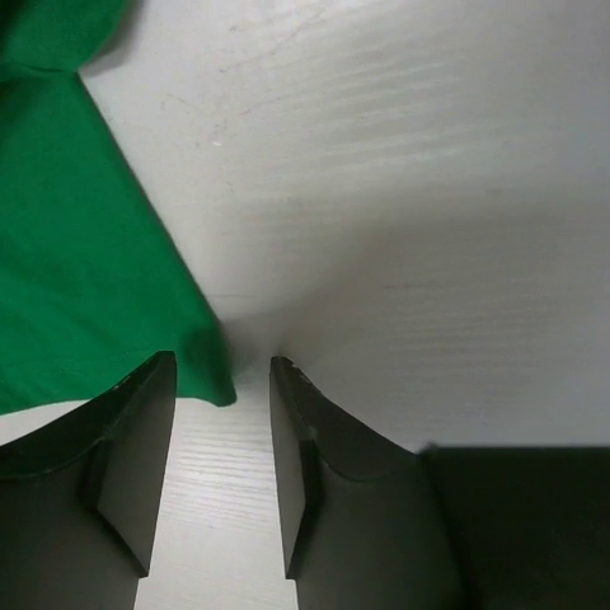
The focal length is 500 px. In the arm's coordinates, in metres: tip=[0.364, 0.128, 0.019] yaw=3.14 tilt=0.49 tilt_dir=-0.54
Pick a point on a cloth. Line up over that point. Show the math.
Cloth: at (10, 272)
Going straight down, the gripper lands at: (235, 347)
Offset right in the picture ≈ -0.085 m
Offset up in the picture ≈ 0.008 m
Picture right, in the arm's axes = (cos(yaw), sin(yaw)) = (cos(3.14), sin(3.14)) = (-1.000, 0.002)
Picture up, in the arm's axes = (-sin(yaw), cos(yaw)) = (-0.002, -1.000)
Move = offset right × picture right + offset up × picture up = -0.085 × (-1.000, 0.002) + 0.008 × (-0.002, -1.000) = (0.085, -0.008) m
Target = tip + move = (0.364, 0.128) + (0.085, -0.008) = (0.449, 0.120) m
Distance to move = √(0.085² + (-0.008)²) = 0.085 m
Already lined up (within 0.02 m)? 0.085 ≥ 0.02, so no
